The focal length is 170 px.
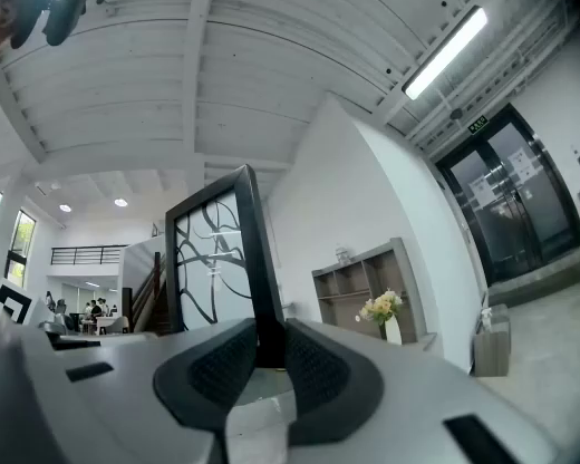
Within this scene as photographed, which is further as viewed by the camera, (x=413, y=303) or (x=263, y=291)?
(x=413, y=303)

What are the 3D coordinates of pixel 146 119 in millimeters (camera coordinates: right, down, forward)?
(-1385, -1153, 1152)

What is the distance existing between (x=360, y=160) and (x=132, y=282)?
4230 millimetres

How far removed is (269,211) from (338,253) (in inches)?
72.32

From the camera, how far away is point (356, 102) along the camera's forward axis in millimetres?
1581

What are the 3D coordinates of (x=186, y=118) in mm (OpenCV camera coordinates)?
(-906, -1050, 1201)

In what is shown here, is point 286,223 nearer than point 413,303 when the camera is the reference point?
No

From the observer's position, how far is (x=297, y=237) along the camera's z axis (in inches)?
82.71

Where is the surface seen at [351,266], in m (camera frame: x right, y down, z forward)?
(0.510, 0.275, 1.338)

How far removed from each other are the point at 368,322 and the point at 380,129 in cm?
184.4

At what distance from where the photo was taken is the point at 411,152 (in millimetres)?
1786

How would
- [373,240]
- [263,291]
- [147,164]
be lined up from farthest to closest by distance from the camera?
[147,164]
[373,240]
[263,291]

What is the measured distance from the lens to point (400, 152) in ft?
4.991

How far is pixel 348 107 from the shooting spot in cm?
140.6

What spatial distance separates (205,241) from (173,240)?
0.123ft

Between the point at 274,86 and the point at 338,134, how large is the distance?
2.470 ft

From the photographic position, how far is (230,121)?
1526mm

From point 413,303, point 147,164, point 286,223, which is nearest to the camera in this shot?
point 413,303

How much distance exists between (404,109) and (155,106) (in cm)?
274.2

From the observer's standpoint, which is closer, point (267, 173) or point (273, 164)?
point (273, 164)

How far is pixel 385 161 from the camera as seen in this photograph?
1148 millimetres

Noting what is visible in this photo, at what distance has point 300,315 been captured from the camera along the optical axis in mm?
2024

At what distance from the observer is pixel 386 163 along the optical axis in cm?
113.4
